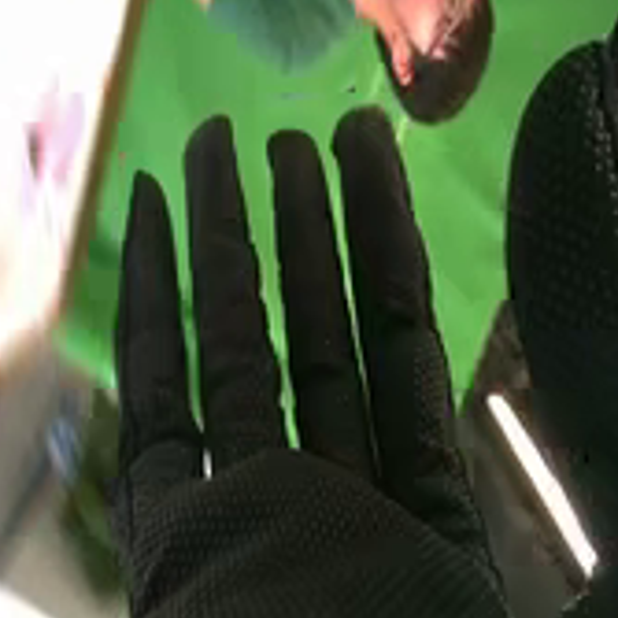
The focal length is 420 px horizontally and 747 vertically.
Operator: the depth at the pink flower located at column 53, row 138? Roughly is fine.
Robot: approx. 31 cm
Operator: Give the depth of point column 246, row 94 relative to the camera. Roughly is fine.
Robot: approx. 132 cm
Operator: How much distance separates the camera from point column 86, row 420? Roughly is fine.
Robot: approx. 293 cm
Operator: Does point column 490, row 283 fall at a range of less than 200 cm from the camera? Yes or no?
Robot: yes
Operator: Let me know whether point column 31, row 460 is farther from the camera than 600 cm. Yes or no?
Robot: no
